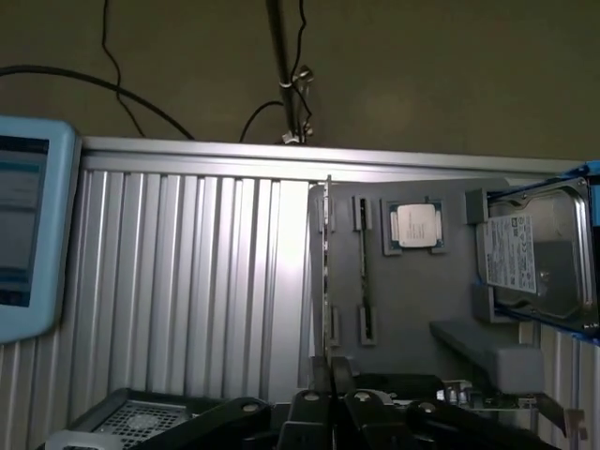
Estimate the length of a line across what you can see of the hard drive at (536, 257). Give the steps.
Real size ≈ 10.2 cm
Opposite edges: (532, 185), (540, 320)
Apparent size = √((540 − 532)² + (320 − 185)²) = 135 px
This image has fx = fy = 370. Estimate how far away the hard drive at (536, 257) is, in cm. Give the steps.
Distance = focal length × real size / apparent size = 370 × 10.2 / 135 = 28.0 cm
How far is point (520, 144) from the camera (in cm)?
121.5
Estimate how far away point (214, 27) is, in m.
1.256
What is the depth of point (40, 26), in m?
1.267
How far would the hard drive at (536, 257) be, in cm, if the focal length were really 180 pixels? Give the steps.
Distance = focal length × real size / apparent size = 180 × 10.2 / 135 = 13.6 cm
